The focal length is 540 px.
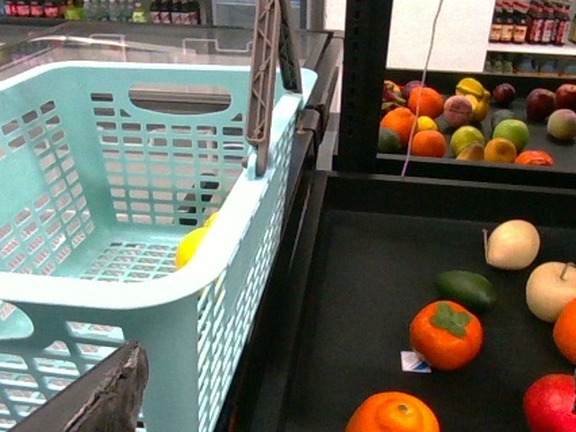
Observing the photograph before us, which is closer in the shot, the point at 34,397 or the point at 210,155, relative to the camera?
the point at 34,397

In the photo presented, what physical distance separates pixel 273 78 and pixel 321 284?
0.528 metres

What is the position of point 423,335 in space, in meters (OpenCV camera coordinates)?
(0.164, 0.144, 0.636)

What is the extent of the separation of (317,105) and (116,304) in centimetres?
88.4

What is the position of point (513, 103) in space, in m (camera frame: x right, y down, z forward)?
(0.672, -0.336, 1.596)

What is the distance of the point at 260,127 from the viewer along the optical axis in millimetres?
303

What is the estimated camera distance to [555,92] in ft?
5.245

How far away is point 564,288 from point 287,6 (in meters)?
0.569

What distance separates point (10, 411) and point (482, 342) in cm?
52.1

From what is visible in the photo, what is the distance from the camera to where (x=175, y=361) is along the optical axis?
253mm

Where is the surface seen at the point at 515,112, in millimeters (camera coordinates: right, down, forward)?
(656, -297, 1537)

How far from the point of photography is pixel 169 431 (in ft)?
0.935

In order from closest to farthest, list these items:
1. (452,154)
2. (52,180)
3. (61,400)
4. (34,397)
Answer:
(61,400), (34,397), (52,180), (452,154)

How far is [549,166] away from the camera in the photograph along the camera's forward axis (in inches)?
40.48

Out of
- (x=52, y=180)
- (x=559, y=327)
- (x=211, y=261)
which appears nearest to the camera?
(x=211, y=261)

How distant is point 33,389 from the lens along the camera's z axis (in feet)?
0.907

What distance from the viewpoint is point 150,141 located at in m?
0.570

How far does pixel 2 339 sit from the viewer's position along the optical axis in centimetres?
25.3

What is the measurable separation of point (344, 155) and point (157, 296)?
2.652 ft

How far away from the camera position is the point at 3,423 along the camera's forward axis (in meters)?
0.304

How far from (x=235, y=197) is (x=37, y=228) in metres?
0.308

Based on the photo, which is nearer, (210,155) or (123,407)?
(123,407)

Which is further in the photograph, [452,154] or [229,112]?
[452,154]
